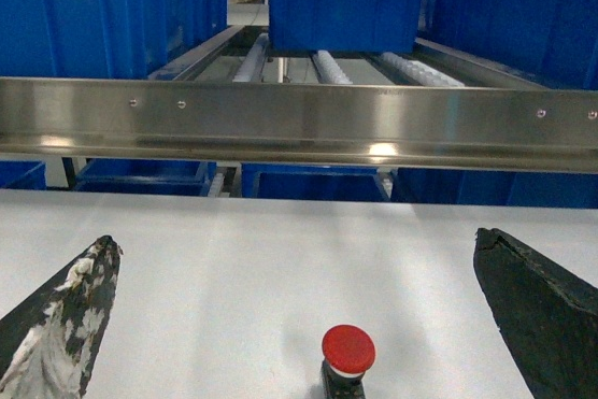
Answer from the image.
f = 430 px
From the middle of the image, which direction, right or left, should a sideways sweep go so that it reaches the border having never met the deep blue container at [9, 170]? Right
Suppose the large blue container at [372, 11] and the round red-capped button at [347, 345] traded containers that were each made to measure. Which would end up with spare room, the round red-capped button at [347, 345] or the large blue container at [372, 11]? The round red-capped button
